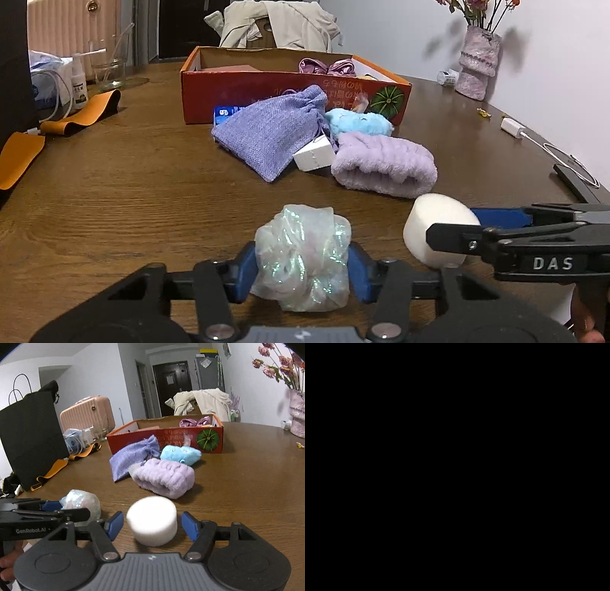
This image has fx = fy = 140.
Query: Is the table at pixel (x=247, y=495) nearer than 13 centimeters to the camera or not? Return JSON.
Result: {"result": false}
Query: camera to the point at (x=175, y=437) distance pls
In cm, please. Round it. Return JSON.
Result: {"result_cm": 34}
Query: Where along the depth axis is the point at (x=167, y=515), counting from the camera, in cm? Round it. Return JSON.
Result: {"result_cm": 14}
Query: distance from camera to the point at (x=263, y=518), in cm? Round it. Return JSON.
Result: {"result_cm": 15}
